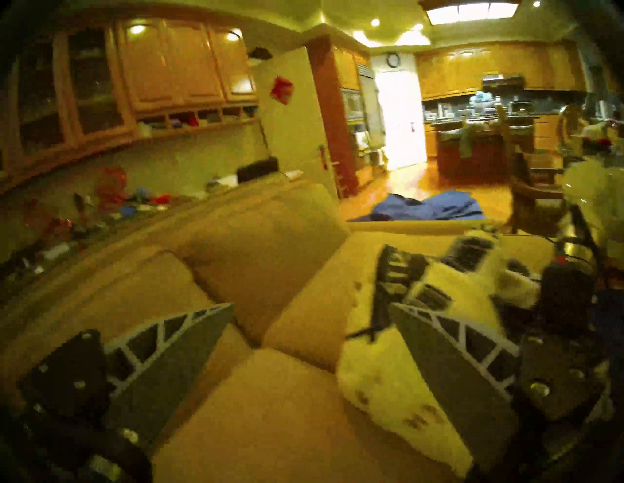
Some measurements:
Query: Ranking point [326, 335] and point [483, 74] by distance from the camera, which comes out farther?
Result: point [483, 74]
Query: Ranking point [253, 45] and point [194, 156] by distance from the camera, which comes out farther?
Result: point [253, 45]
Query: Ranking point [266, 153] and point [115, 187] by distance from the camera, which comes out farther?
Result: point [266, 153]
